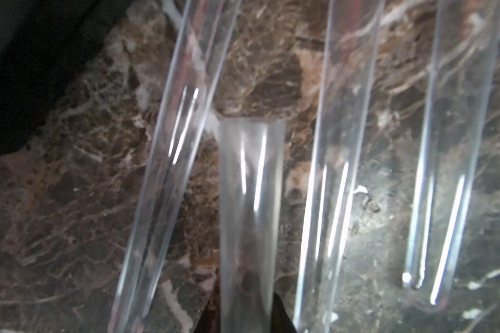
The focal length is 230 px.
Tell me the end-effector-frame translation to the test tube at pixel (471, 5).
Right by 7.5 cm / up by 10.1 cm / forward by 2.7 cm
